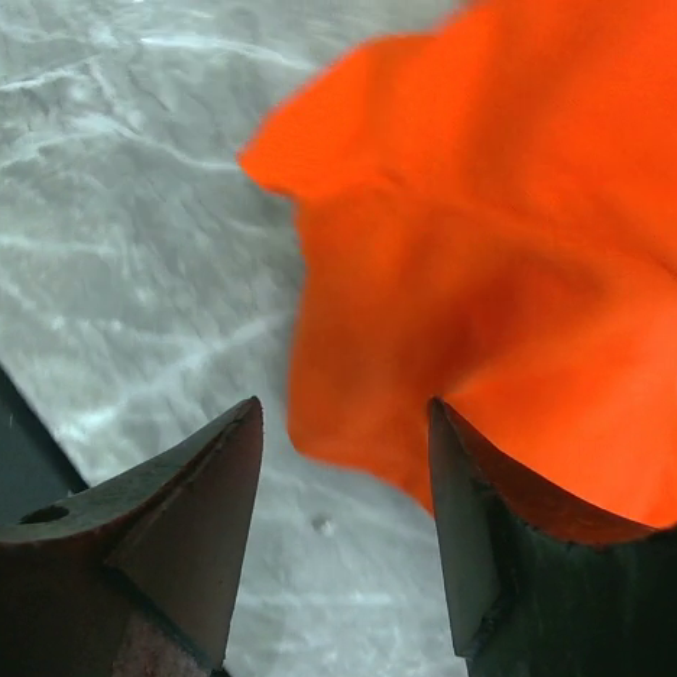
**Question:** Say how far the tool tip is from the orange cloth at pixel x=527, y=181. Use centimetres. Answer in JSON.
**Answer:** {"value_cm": 7.4}

